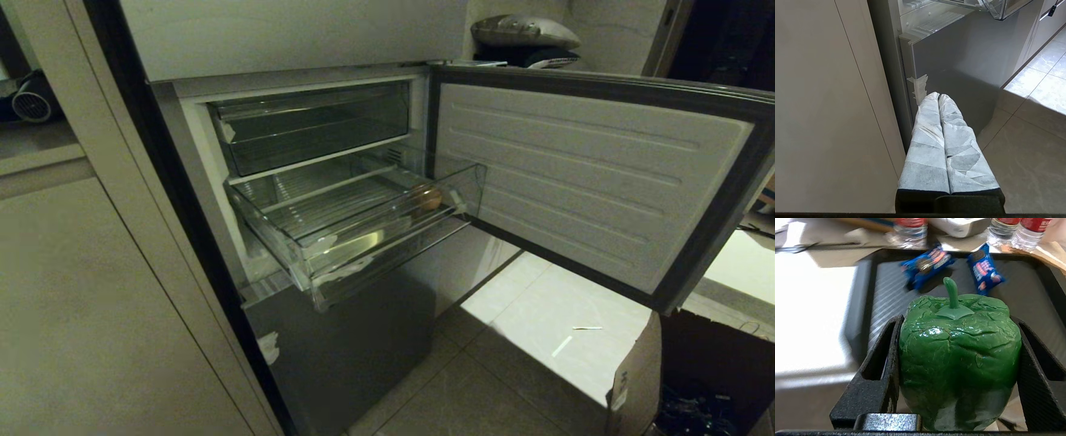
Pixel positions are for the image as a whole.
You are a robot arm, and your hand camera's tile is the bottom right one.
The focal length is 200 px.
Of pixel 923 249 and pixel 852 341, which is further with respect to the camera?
pixel 923 249

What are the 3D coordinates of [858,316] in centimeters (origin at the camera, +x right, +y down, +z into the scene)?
(-9.9, -1.6, 32.6)

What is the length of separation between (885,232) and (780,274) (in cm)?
25.4

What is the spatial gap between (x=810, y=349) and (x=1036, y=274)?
0.49 metres

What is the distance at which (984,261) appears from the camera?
0.39 metres

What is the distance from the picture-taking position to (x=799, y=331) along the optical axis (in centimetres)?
34.5

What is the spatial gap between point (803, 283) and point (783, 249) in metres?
0.12

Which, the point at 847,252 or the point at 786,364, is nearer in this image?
the point at 786,364

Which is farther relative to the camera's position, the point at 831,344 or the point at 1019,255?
the point at 1019,255

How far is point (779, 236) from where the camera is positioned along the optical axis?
49.1 centimetres

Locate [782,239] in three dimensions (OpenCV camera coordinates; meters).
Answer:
(-0.319, -0.204, 0.487)

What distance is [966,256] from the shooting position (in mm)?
459

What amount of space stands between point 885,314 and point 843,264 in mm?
182

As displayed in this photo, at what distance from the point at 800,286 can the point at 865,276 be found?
13.4 cm

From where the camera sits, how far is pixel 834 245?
0.48 meters

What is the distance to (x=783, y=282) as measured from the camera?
0.41 meters

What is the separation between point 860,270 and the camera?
38.9cm

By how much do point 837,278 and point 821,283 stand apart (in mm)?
32

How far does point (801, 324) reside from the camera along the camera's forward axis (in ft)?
1.16

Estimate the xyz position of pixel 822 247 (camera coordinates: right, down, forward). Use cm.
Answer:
(-22.7, -18.6, 47.9)

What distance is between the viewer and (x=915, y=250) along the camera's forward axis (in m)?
0.44
